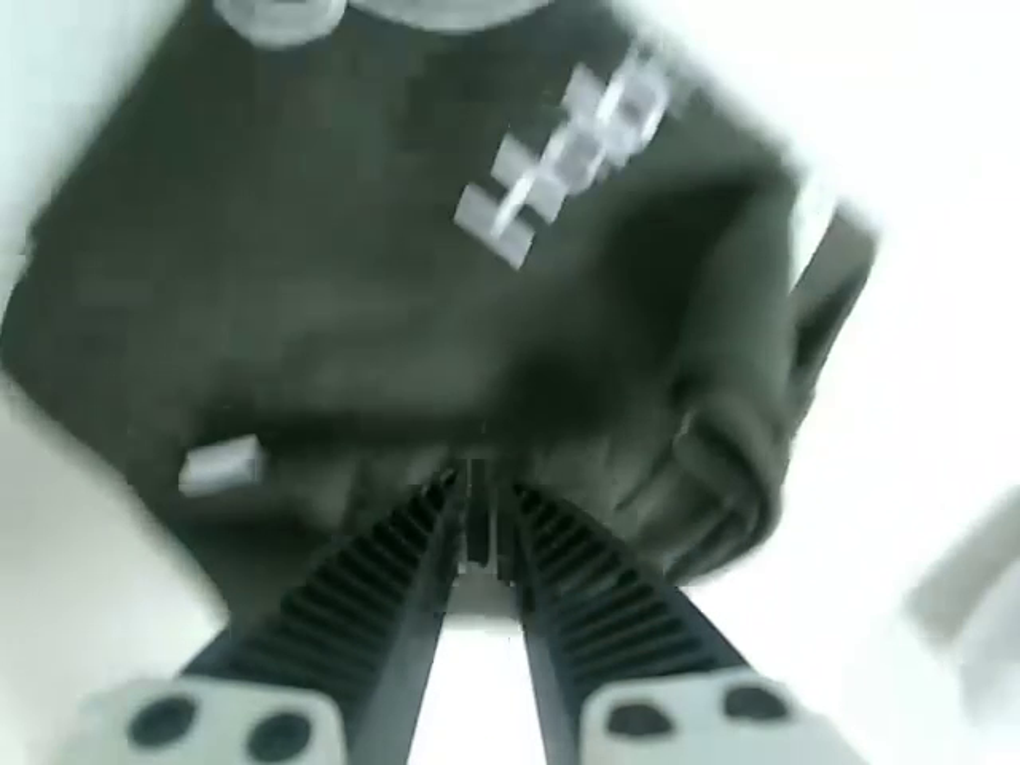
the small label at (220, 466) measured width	1.2 centimetres
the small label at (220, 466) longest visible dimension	2.2 centimetres
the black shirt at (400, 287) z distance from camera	17.7 centimetres
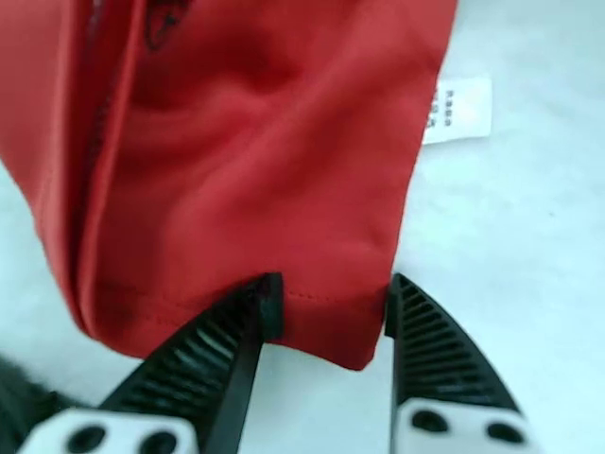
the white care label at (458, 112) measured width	1.4 centimetres
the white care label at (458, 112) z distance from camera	10.4 centimetres
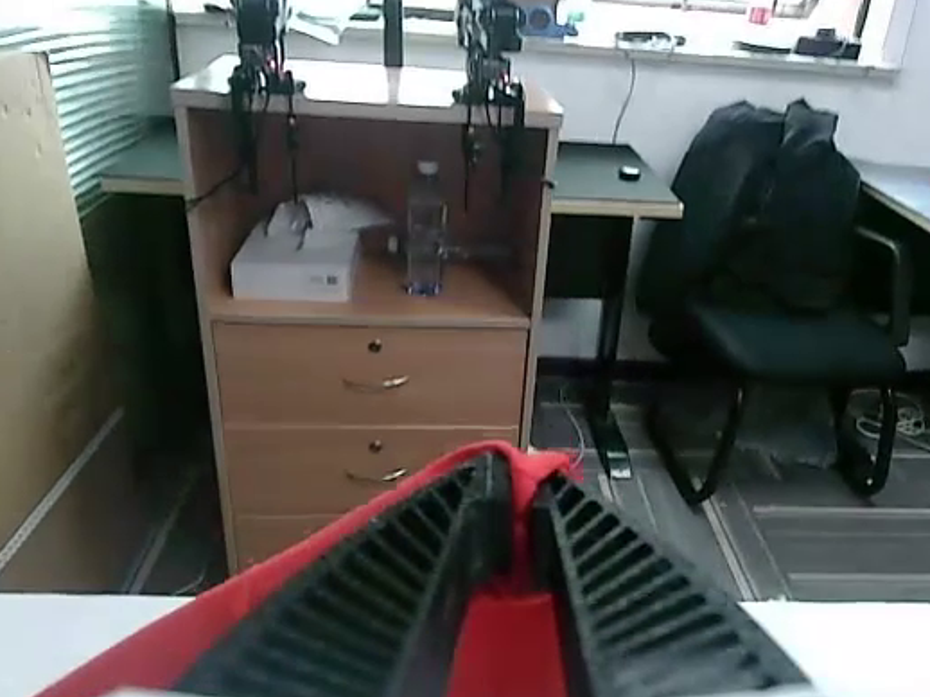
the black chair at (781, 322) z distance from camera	202.8 centimetres
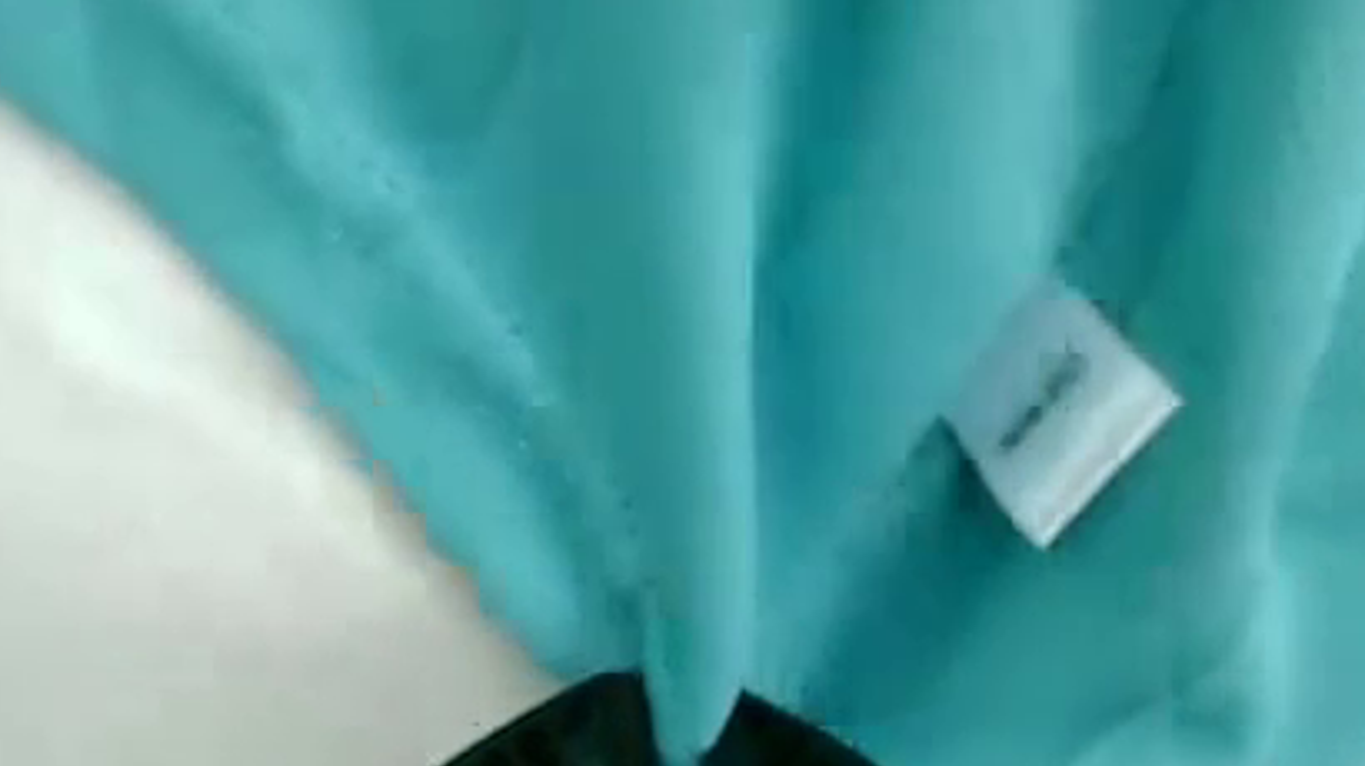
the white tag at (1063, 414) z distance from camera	12.9 centimetres
